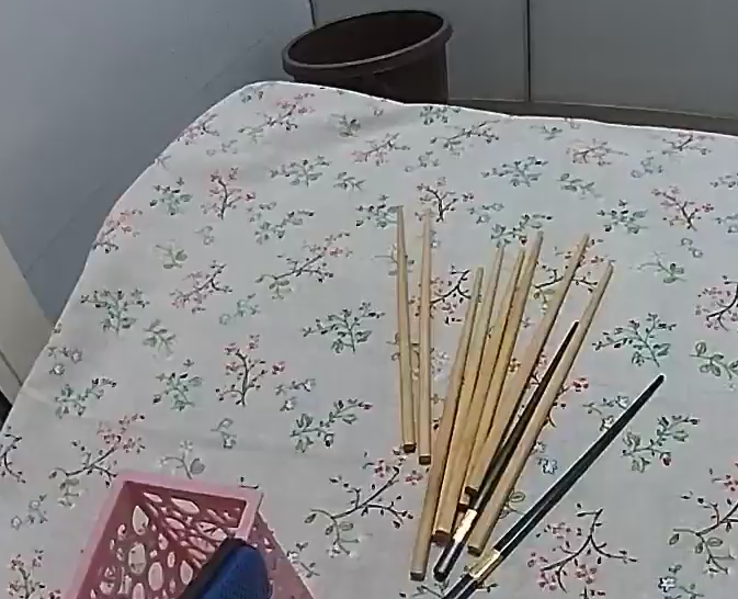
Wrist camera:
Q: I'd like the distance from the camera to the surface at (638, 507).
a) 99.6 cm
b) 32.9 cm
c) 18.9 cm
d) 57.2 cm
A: b)
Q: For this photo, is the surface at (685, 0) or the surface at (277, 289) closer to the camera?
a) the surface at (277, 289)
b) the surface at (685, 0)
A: a)
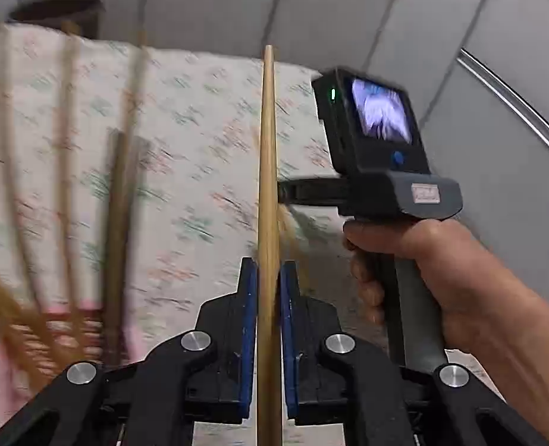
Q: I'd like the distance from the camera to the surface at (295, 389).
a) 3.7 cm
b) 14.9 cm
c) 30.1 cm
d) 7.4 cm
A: d)
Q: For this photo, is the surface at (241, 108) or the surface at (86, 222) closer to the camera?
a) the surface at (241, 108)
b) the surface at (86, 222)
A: b)
